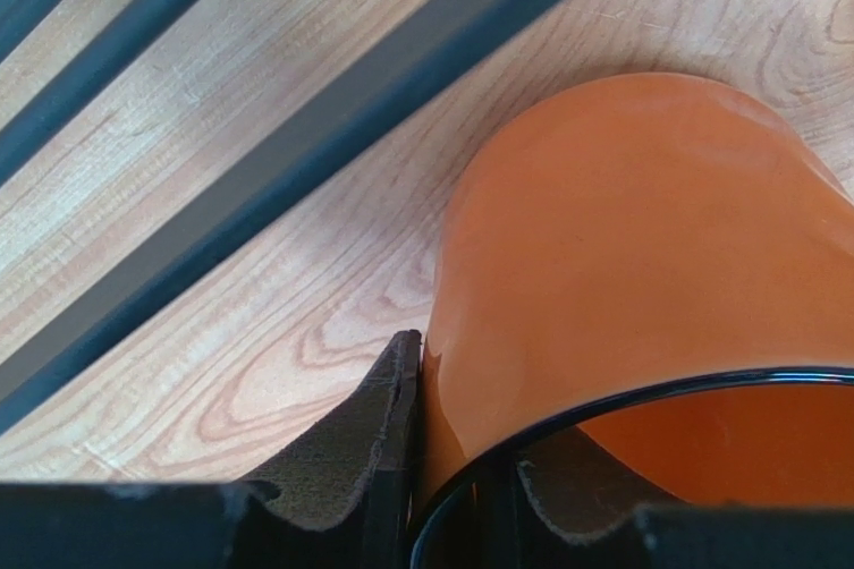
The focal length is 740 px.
Q: Left or right: where is the orange mug relative to the jaws?
A: Right.
